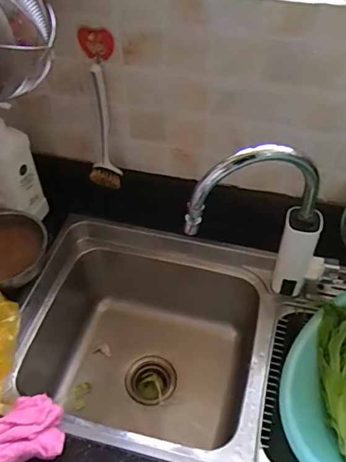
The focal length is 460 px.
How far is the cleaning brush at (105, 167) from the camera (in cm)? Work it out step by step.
Edge pixels: (100, 63), (98, 185)
Real size across the view ≈ 22.0 cm
Size in the image = √((100 - 98)² + (185 - 63)²) = 122 px
Distance from the camera = focal length × real size / size in the image = 460 × 22.0 / 122 = 83.0 cm
